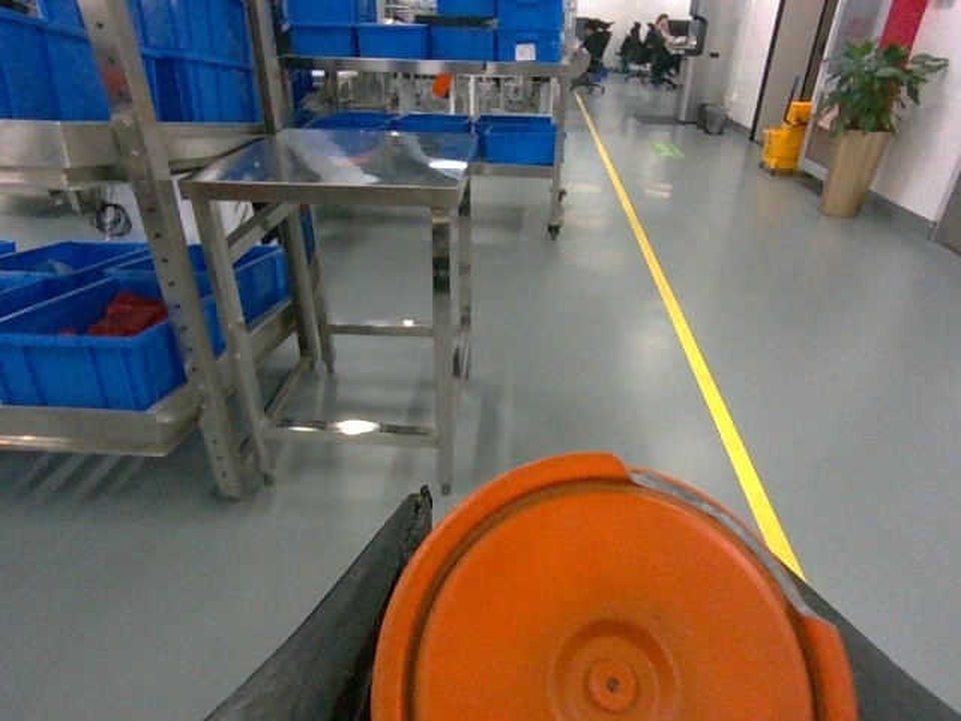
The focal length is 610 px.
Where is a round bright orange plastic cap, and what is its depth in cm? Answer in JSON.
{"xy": [608, 601], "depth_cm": 6.5}
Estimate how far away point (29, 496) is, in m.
1.526
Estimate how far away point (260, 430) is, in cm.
147.8
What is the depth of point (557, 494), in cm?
6.8
